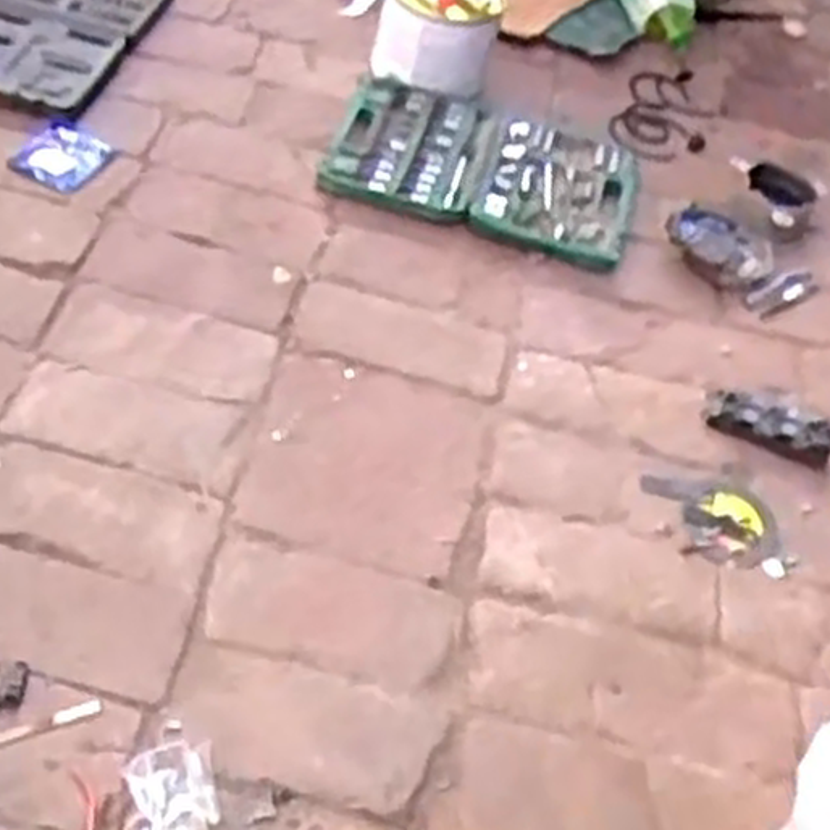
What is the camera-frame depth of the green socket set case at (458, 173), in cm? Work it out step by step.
Edge pixels: (339, 129), (632, 213)
Physical span parallel to the image plane: about 39.3 cm
Span in pixels = sqrt((632 - 339)^2 + (213 - 129)^2) = 305 px
Focal length: about 1270 px
Depth = focal length * physical span / span in pixels = 1270 * 39.3 / 305 = 163.6 cm
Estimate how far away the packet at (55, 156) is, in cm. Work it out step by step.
Edge pixels: (8, 165), (116, 152)
Physical span parallel to the image plane: about 13.4 cm
Span in pixels = sqrt((116 - 8)^2 + (165 - 152)^2) = 109 px
Depth = focal length * physical span / span in pixels = 1270 * 13.4 / 109 = 156.1 cm
